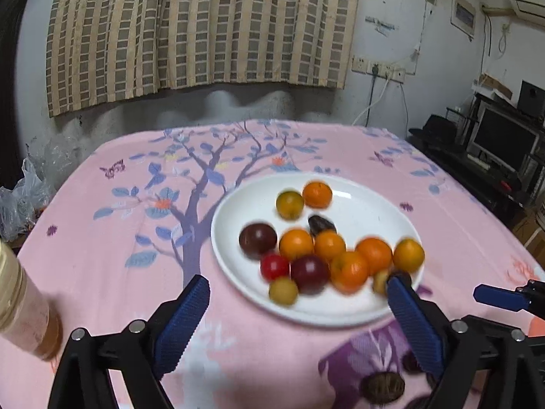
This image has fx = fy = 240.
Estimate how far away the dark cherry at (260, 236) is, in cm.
25.3
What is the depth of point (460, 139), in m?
1.231
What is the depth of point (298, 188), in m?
0.362
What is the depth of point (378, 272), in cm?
23.5
